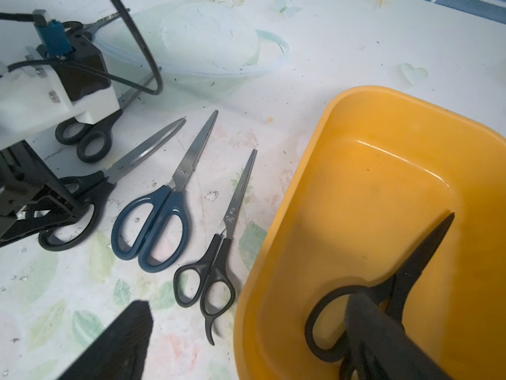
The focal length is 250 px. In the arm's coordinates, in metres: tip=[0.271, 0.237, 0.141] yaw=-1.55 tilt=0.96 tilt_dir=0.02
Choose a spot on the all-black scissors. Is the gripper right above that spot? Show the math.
All-black scissors: pixel (419, 265)
Going straight down, the gripper lands at: (242, 307)
Gap right in the picture ≈ 0.152 m
Gap up in the picture ≈ 0.031 m
Picture right, in the arm's axes = (cos(yaw), sin(yaw)) = (cos(-1.55), sin(-1.55)) = (0.021, -1.000)
Picture up, in the arm's axes = (-sin(yaw), cos(yaw)) = (1.000, 0.021)
Move = gap right × picture right + gap up × picture up = 0.152 × (0.021, -1.000) + 0.031 × (1.000, 0.021) = (0.034, -0.151) m
New position = tip + move = (0.271, 0.237) + (0.034, -0.151) = (0.305, 0.086) m
Distance to move = √(0.034² + (-0.151)²) = 0.155 m
Lined up (within 0.02 m)? 0.155 ≥ 0.02, so no
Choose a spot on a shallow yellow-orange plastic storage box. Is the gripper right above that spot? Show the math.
Shallow yellow-orange plastic storage box: pixel (384, 171)
Going straight down, the gripper lands at: (242, 307)
Gap right in the picture ≈ 0.145 m
Gap up in the picture ≈ 0.116 m
Picture right, in the arm's axes = (cos(yaw), sin(yaw)) = (cos(-1.55), sin(-1.55)) = (0.021, -1.000)
Picture up, in the arm's axes = (-sin(yaw), cos(yaw)) = (1.000, 0.021)
Move = gap right × picture right + gap up × picture up = 0.145 × (0.021, -1.000) + 0.116 × (1.000, 0.021) = (0.119, -0.143) m
New position = tip + move = (0.271, 0.237) + (0.119, -0.143) = (0.390, 0.094) m
Distance to move = √(0.119² + (-0.143)²) = 0.186 m
Lined up (within 0.02 m)? 0.186 ≥ 0.02, so no
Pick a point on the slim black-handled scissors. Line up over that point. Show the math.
Slim black-handled scissors: pixel (221, 253)
Going straight down, the gripper lands at: (242, 307)
Gap right in the picture ≈ -0.019 m
Gap up in the picture ≈ 0.040 m
Picture right, in the arm's axes = (cos(yaw), sin(yaw)) = (cos(-1.55), sin(-1.55)) = (0.021, -1.000)
Picture up, in the arm's axes = (-sin(yaw), cos(yaw)) = (1.000, 0.021)
Move = gap right × picture right + gap up × picture up = -0.019 × (0.021, -1.000) + 0.040 × (1.000, 0.021) = (0.040, 0.020) m
New position = tip + move = (0.271, 0.237) + (0.040, 0.020) = (0.311, 0.257) m
Distance to move = √(0.040² + 0.020²) = 0.045 m
Lined up already (within 0.02 m)? 0.045 ≥ 0.02, so no
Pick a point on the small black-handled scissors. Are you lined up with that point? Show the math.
Small black-handled scissors: pixel (88, 138)
Going straight down, the gripper lands at: (242, 307)
Gap right in the picture ≈ -0.170 m
Gap up in the picture ≈ 0.152 m
Picture right, in the arm's axes = (cos(yaw), sin(yaw)) = (cos(-1.55), sin(-1.55)) = (0.021, -1.000)
Picture up, in the arm's axes = (-sin(yaw), cos(yaw)) = (1.000, 0.021)
Move = gap right × picture right + gap up × picture up = -0.170 × (0.021, -1.000) + 0.152 × (1.000, 0.021) = (0.148, 0.173) m
New position = tip + move = (0.271, 0.237) + (0.148, 0.173) = (0.419, 0.410) m
Distance to move = √(0.148² + 0.173²) = 0.228 m
Lined up (within 0.02 m)? 0.228 ≥ 0.02, so no
